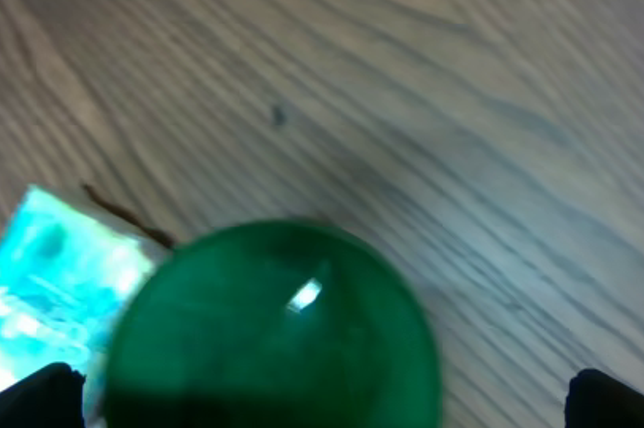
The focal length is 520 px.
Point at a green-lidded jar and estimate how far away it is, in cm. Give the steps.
Pixel: (272, 392)
Opposite edges: (110, 356), (437, 356)
Apparent size = 437 - 110 = 327 px
Physical size ≈ 6.3 cm
Distance from the camera = focal length * physical size / apparent size = 520 * 6.3 / 327 = 10.0 cm
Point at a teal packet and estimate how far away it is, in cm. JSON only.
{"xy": [67, 268], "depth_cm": 15.6}
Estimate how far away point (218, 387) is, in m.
0.098
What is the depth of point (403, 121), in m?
0.185
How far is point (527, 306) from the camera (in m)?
0.178
